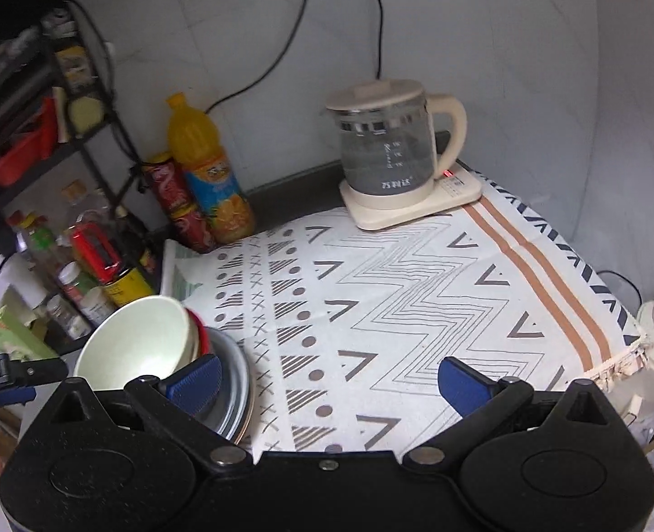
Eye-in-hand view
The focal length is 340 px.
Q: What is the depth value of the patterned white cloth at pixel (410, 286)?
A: about 43.0 centimeters
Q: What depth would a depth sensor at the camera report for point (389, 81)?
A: about 46.6 centimeters
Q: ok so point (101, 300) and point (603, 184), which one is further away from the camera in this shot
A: point (603, 184)
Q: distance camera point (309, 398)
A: about 35.3 centimeters
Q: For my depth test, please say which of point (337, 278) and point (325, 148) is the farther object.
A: point (325, 148)
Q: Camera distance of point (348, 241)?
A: about 52.6 centimeters
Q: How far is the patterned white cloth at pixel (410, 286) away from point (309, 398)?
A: about 19.1 centimeters
